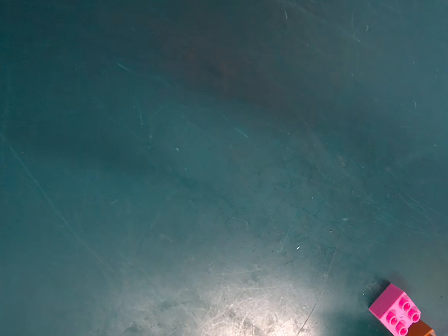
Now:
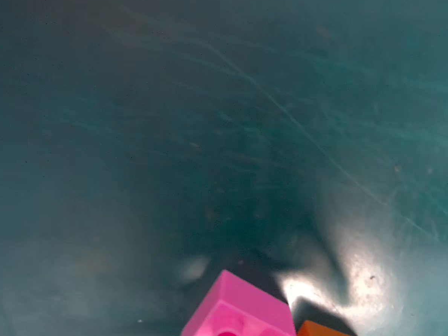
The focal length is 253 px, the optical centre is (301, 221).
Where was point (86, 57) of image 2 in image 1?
[403, 194]
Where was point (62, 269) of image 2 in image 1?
[360, 256]
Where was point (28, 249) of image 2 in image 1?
[356, 246]
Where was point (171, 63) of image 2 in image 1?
[421, 200]
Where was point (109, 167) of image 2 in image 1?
[392, 225]
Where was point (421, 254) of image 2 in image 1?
out of view
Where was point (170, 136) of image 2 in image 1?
[412, 219]
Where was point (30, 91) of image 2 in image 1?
[386, 199]
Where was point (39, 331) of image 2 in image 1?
[338, 280]
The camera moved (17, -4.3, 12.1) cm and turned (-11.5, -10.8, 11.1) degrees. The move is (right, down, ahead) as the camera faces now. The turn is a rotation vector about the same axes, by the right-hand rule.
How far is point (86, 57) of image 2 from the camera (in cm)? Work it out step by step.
Match in image 1: (403, 194)
Lens distortion: small, but non-square pixels can throw off triangulation
Depth ≈ 6.5 cm
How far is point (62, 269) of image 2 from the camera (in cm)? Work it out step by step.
Match in image 1: (360, 256)
Lens distortion: small
With the camera's turn undone = (360, 256) rotated by (11.5, 10.8, -11.1) degrees = (414, 188)
Disparity in x = 414 - 62 = 352 px
Pixels from centre = 414 - 301 = 113 px
Depth = (focal length · move right - pixels from centre · move ahead) / disparity = (253 · 17 - 113 · 12.1) / 352 = (4301 - 1367.3) / 352 = 2933.7 / 352 = 8.3 cm
